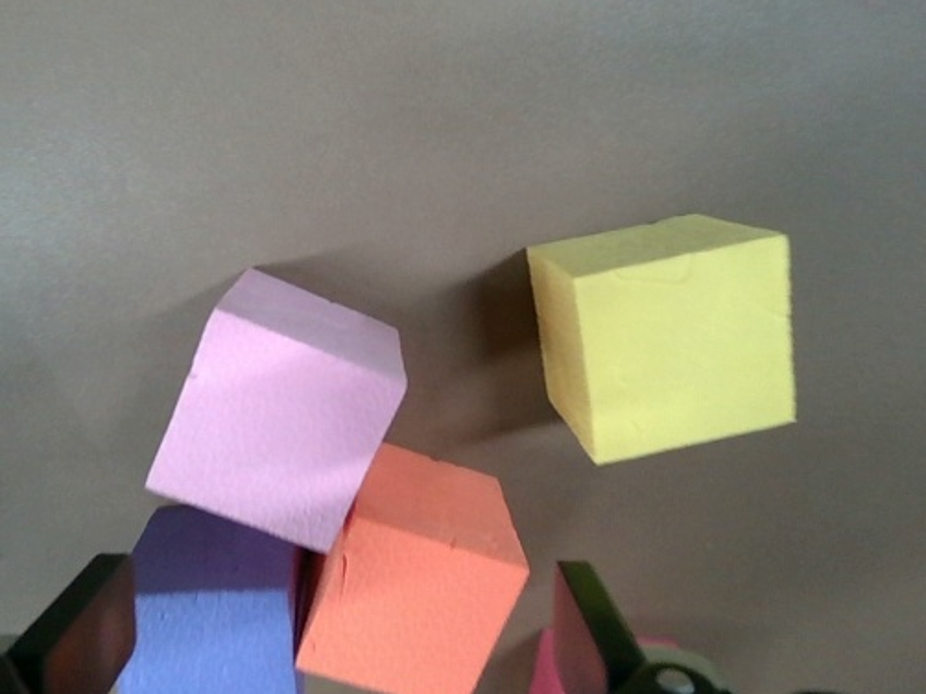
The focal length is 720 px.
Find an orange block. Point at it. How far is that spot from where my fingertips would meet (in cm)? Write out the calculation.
Where the fingertips would meet: at (344, 597), depth ≈ 16.4 cm
Orange block: at (414, 578), depth ≈ 22.6 cm
Forward = object depth − fingertip depth = 22.6 − 16.4 = 6.2 cm
Right of the fingertips ≈ 1.8 cm
Down from the fingertips ≈ 1.7 cm
Total distance = √(forward² + right² + down²) = √(6.2² + 1.8² + 1.7²) = 6.7 cm
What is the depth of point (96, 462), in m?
0.277
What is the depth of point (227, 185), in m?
0.252
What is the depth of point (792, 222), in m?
0.264
